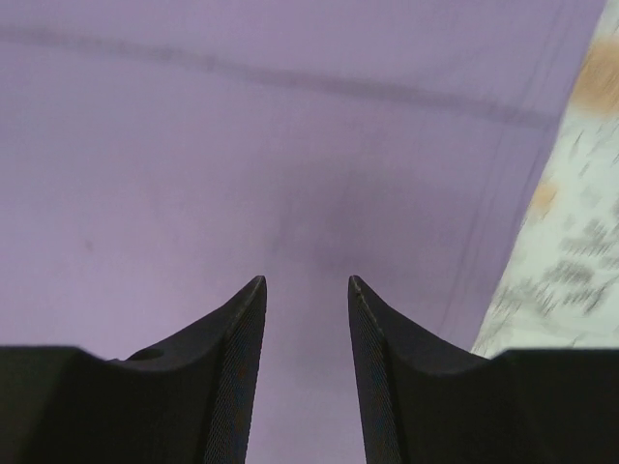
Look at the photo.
Report the depth value at pixel (x=108, y=334). Give it in centimetres. Round it.

About 28 cm

Distance of pixel (x=505, y=228) relative to pixel (x=223, y=110)? Give it in centimetres. Round it.

About 19 cm

please estimate depth for pixel (x=316, y=132)
Give it in centimetres. Round it.

About 24 cm

What is the direct line distance between pixel (x=108, y=334) and pixel (x=377, y=57)? Give it in centimetres. Round it.

About 27 cm

How far into the scene is pixel (x=377, y=57), counting from the camera? Give it in centimetres. Round it.

About 23 cm

If I'm looking through this camera, how far away is pixel (x=223, y=110)? Give it in centimetres. Round it.

About 25 cm

Give me the depth of pixel (x=325, y=446). Give it in centimetres. Round it.

About 25 cm

Say the depth of pixel (x=47, y=144). Give it in centimetres. Round it.

About 27 cm

